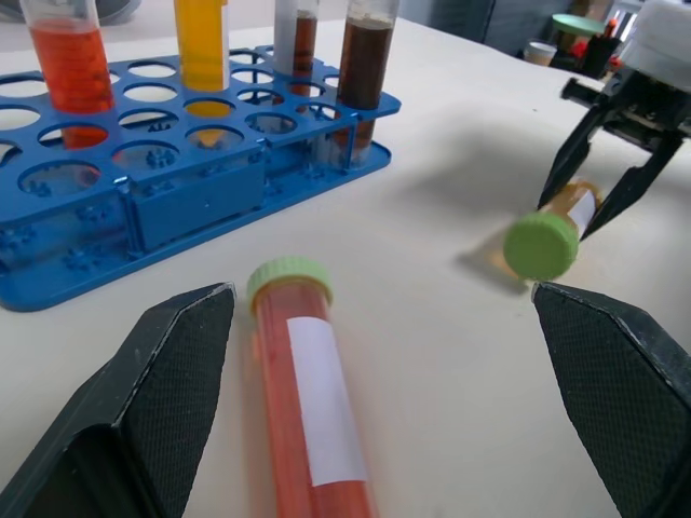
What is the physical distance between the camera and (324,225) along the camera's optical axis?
253 mm

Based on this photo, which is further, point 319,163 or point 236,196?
point 319,163

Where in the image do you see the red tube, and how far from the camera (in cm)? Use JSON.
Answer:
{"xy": [311, 401], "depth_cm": 13.8}

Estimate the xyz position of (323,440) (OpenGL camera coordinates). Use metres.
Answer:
(-0.007, -0.055, -0.130)

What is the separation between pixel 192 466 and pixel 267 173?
8.45 inches

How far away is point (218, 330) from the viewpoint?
0.092m

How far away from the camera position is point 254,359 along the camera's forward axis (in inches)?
6.89

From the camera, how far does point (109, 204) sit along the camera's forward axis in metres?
0.207

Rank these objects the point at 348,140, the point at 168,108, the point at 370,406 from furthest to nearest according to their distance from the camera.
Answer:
the point at 348,140, the point at 168,108, the point at 370,406

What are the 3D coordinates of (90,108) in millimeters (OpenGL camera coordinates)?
(-128, 77, -213)

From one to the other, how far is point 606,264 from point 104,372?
27.1cm

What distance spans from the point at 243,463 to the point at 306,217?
148 millimetres

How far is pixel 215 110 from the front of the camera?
0.825 feet

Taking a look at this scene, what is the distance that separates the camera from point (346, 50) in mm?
258

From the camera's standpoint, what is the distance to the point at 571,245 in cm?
20.8

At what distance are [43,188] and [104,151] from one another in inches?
1.19

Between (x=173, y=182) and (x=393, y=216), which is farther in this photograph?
(x=393, y=216)

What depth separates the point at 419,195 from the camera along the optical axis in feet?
0.952
